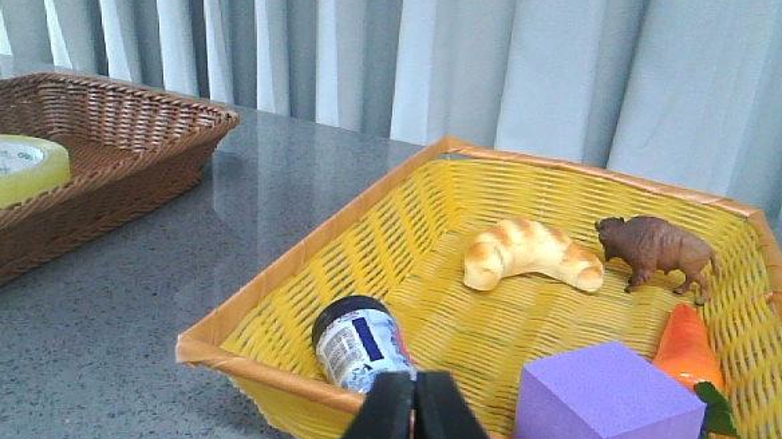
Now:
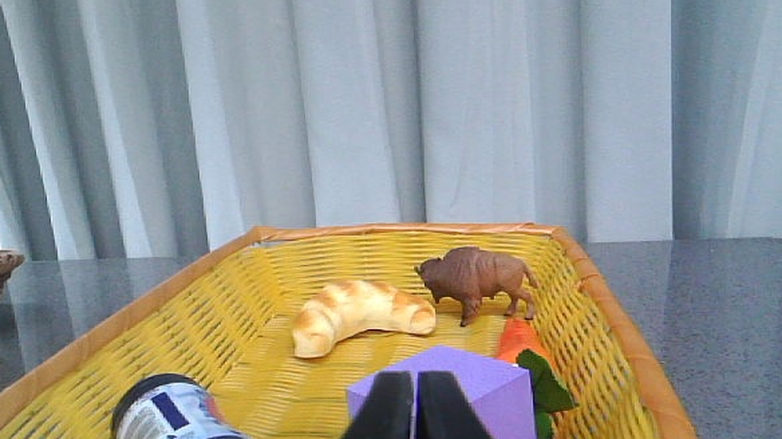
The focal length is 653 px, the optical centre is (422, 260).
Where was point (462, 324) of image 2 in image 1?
[627, 290]
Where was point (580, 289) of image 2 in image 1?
[768, 301]
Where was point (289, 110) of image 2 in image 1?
[500, 8]
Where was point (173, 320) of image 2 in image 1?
[368, 230]
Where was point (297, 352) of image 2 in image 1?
[466, 281]
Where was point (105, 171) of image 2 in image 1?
[310, 33]
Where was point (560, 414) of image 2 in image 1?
[715, 434]
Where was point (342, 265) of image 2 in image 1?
[519, 195]
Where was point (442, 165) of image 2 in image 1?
[645, 101]
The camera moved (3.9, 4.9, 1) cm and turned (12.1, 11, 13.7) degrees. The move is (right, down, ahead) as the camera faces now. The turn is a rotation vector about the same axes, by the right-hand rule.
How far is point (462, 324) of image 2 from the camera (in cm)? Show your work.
Match in image 1: (627, 290)
Lens distortion: small
Corrected for the turn = (627, 290) rotated by (-12.1, -11, -13.7) degrees = (517, 392)
Disparity in y = 392 - 324 = 68 px
Pixels from centre = 392 - 260 = 132 px
Depth = (focal length * move down - pixels from centre * move ahead) / disparity = (653 * 4.9 - 132 * 1) / 68 = (3199.7 - 132) / 68 = 3067.7 / 68 = 45.1 cm
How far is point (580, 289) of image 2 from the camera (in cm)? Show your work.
Match in image 1: (768, 301)
Lens distortion: small
Corrected for the turn = (768, 301) rotated by (-12.1, -11, -13.7) degrees = (643, 368)
Disparity in y = 368 - 289 = 79 px
Pixels from centre = 368 - 260 = 108 px
Depth = (focal length * move down - pixels from centre * move ahead) / disparity = (653 * 4.9 - 108 * 1) / 79 = (3199.7 - 108) / 79 = 3091.7 / 79 = 39.1 cm
